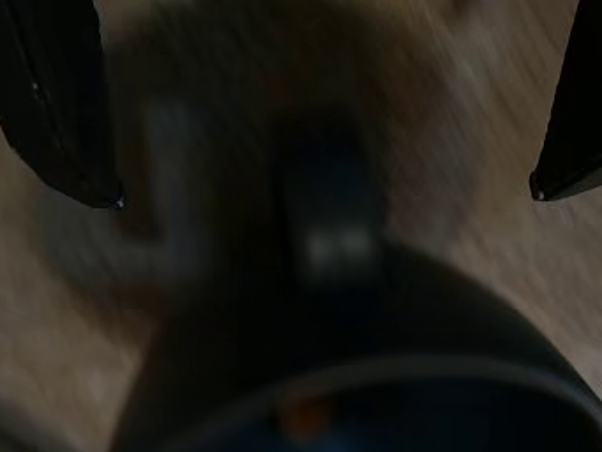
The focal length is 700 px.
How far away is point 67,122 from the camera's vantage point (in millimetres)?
85

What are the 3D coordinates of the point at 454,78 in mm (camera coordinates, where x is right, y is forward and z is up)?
(32, 152, 31)

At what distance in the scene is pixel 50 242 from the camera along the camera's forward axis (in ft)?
0.502

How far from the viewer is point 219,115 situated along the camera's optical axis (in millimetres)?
144

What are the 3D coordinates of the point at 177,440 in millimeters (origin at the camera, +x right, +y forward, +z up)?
(-19, 107, -33)

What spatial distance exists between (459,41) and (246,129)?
0.046 metres

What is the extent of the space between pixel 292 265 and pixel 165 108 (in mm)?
43

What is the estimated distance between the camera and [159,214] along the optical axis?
15.4cm

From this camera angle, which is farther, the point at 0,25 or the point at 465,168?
the point at 465,168

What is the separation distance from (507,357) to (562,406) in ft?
0.114

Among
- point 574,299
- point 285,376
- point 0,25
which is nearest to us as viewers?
point 0,25

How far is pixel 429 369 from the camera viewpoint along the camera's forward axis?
4.18 inches

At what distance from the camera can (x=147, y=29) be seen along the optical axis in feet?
0.432

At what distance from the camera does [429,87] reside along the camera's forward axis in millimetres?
151

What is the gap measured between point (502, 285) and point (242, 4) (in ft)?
0.339

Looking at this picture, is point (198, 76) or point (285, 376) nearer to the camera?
point (285, 376)

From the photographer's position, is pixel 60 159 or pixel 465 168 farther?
pixel 465 168

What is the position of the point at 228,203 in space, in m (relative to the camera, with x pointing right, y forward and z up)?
(-0.016, 0.157, 0.005)

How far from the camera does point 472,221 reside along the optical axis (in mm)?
176

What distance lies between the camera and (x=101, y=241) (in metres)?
0.155

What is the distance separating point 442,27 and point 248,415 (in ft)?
0.283

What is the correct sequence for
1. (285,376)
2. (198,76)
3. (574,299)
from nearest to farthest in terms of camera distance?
1. (285,376)
2. (198,76)
3. (574,299)

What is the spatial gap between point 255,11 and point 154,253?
0.192ft
